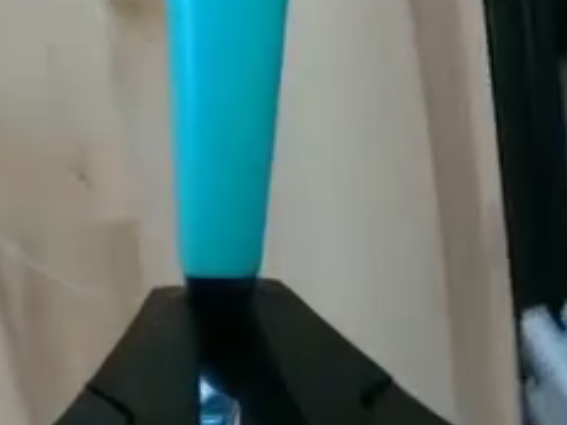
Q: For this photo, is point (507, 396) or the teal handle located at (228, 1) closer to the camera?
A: the teal handle located at (228, 1)
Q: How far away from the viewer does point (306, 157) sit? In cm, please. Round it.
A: 19 cm
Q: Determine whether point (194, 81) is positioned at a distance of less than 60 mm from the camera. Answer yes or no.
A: no
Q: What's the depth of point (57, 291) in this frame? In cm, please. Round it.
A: 17 cm
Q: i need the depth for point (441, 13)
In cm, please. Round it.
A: 21 cm
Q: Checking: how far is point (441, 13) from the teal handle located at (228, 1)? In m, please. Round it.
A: 0.13 m
